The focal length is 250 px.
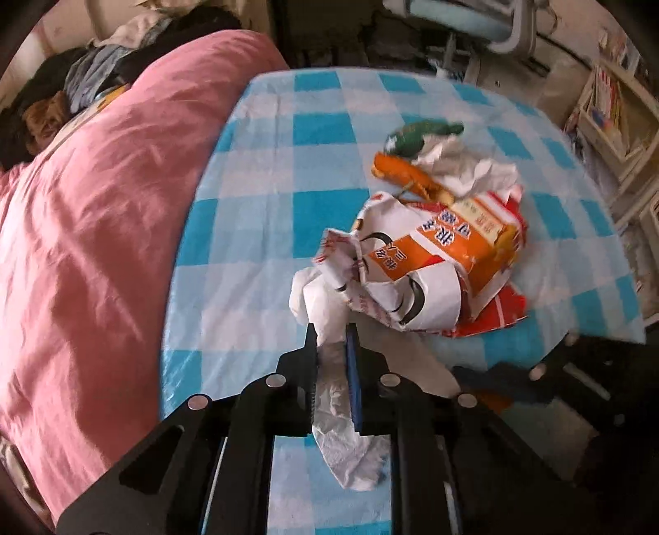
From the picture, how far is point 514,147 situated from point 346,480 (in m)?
0.35

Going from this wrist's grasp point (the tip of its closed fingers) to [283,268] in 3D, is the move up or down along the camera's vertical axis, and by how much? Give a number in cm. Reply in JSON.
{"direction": "up", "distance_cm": 3.4}

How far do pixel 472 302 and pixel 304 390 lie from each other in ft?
0.34

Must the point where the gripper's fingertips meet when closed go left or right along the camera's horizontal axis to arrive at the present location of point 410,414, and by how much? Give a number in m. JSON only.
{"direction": "right", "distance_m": 0.023}

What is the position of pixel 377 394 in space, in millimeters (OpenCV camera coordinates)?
(16, 40, 72)

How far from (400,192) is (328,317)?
113mm

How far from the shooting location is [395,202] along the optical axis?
0.15 metres

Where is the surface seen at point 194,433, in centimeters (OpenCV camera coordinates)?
(-3.6, 4.5, 5.1)

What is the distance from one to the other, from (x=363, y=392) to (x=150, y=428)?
5.39 inches

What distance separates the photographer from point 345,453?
0.10 m

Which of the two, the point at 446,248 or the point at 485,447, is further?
the point at 446,248

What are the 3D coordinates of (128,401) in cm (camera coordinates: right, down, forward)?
(-12.0, 8.1, 10.1)

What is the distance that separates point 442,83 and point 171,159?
362 millimetres

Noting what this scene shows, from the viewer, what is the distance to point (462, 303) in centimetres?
11.6

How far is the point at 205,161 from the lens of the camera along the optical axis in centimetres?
19.6

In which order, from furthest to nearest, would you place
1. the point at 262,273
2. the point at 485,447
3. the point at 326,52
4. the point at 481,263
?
the point at 326,52
the point at 262,273
the point at 481,263
the point at 485,447

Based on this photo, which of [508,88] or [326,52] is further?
[326,52]

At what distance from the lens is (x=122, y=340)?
115 mm

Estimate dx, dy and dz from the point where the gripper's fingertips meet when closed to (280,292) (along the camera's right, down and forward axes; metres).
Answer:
(-0.027, -0.021, 0.015)

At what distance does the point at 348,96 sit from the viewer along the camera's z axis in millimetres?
239

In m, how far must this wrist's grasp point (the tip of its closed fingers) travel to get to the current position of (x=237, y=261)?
0.07

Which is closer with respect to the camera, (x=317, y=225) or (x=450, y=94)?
(x=317, y=225)

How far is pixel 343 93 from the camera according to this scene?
24.2 cm

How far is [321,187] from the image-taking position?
180 millimetres

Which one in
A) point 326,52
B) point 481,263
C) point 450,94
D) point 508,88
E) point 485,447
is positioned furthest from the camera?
point 326,52

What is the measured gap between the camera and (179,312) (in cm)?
13.8

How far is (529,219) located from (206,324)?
0.872ft
